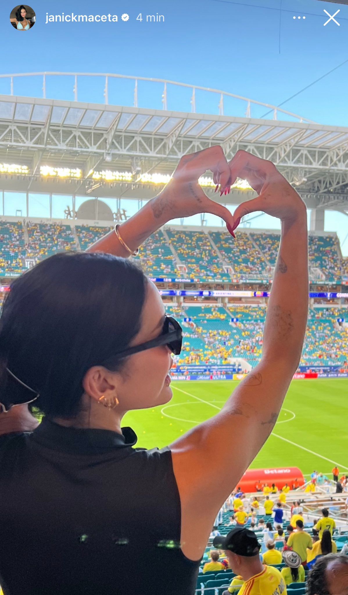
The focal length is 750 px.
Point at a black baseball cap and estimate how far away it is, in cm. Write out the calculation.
Pixel: (238, 542)
Edge pixels: (213, 539), (260, 545)
Size in the image = √((260 - 213)² + (545 - 539)²) = 47 px
Actual size ≈ 25.0 cm
Distance from the camera = focal length · actual size / size in the image = 750 · 25.0 / 47 = 398.9 cm
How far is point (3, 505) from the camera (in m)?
2.841
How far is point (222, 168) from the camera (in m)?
3.056
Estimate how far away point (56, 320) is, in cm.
286.5
